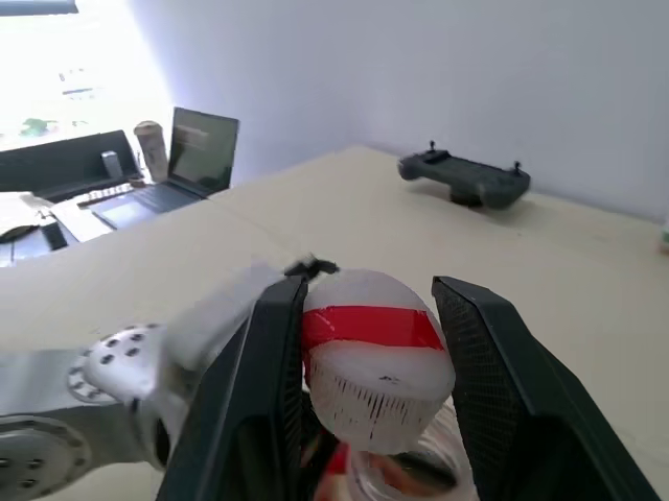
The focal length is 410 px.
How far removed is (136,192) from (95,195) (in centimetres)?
12.8

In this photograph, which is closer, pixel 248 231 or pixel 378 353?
pixel 378 353

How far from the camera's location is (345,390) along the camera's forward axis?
78 millimetres

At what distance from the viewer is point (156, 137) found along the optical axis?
1.260 meters

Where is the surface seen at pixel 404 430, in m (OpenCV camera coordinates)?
(0.015, 0.036, 0.080)

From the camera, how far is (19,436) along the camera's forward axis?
0.189 meters

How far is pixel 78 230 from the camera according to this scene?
104.0 cm

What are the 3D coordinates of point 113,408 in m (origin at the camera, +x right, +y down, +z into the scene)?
(-0.101, 0.076, 0.192)

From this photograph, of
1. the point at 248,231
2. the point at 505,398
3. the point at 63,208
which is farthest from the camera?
the point at 63,208

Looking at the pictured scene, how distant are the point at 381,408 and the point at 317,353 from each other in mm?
16

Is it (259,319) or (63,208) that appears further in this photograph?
(63,208)

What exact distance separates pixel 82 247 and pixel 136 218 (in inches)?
17.42

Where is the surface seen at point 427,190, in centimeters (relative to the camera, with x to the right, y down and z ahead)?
(17.0, -10.0, 72.0)

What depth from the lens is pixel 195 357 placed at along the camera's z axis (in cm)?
15.6

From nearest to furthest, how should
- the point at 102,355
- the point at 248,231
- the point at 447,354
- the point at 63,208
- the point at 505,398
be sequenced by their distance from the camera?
1. the point at 505,398
2. the point at 447,354
3. the point at 102,355
4. the point at 248,231
5. the point at 63,208

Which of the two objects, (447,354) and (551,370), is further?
(447,354)

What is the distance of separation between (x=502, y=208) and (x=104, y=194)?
1.128 m

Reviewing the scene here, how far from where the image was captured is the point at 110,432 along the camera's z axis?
199mm

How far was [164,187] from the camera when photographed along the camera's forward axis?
4.077 ft

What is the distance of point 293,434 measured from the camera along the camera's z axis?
0.213 ft

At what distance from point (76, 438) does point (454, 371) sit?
0.200 meters

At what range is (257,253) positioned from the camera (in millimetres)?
581
